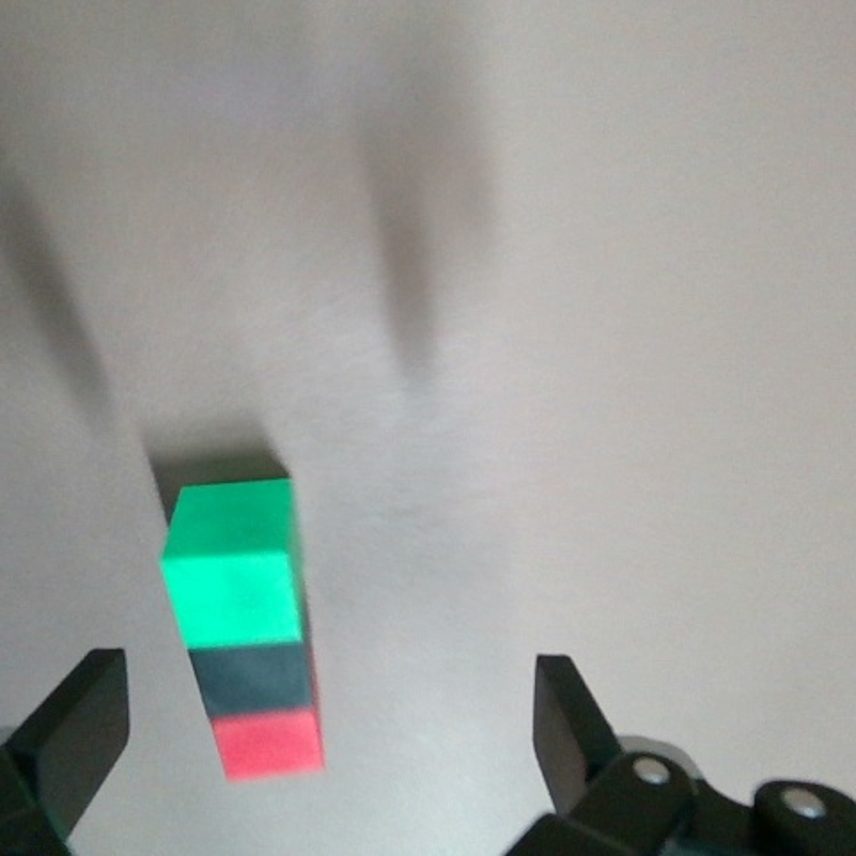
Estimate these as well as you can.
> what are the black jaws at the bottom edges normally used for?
They're for gripping and picking up objects.
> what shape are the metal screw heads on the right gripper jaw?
round
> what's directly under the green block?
a dark grey block
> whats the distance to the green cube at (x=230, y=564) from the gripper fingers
4.2 cm
